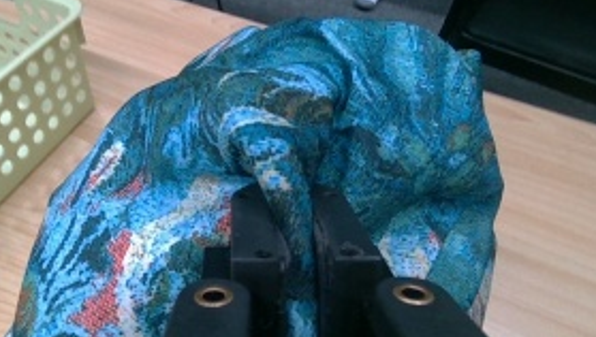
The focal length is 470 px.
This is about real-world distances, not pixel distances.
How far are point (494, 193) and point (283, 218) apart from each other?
0.306 feet

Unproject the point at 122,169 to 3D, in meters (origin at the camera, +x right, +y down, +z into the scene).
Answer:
(-0.047, 0.000, 0.120)

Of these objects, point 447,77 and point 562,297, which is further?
point 562,297

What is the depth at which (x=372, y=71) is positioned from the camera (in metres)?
0.14

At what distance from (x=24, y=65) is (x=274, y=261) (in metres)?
0.25

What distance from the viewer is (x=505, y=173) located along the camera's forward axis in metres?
0.34

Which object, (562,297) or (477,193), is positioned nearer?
(477,193)

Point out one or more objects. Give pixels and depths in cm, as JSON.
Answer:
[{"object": "cloth", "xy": [291, 178], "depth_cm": 9.1}]

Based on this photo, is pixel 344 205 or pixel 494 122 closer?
pixel 344 205

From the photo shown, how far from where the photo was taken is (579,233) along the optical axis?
0.32 meters

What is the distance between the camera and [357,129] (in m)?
0.13

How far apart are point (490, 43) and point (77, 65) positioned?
0.78 metres

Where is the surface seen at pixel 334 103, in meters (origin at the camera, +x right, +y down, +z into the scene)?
(0.009, -0.016, 0.119)

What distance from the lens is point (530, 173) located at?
0.35 m

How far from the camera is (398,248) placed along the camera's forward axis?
13.0 cm

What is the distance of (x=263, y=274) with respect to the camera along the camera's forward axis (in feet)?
0.24

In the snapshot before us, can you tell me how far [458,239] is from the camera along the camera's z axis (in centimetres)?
13.8

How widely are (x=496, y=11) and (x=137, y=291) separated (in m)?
0.99
